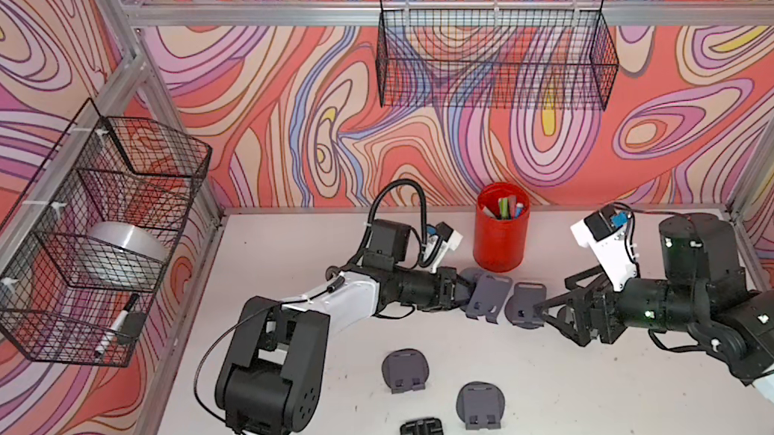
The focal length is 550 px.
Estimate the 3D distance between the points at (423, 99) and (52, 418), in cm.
79.6
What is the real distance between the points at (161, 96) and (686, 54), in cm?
96.4
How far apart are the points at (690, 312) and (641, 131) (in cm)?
64.7
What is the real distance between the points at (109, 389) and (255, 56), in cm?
61.8
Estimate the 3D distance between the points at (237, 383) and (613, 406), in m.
0.637
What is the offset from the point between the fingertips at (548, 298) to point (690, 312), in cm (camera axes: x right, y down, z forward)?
12.3, 0.5, -13.7
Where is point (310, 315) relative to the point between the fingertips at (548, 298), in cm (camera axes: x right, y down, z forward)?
-27.4, 0.9, -12.7
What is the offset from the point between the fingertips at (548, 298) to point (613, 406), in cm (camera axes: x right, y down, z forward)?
15.3, 20.0, 23.5
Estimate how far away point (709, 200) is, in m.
1.272
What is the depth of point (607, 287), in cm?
61.5
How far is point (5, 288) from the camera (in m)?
0.635
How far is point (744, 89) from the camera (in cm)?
105.2
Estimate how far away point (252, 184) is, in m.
1.213
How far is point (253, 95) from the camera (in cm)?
104.8
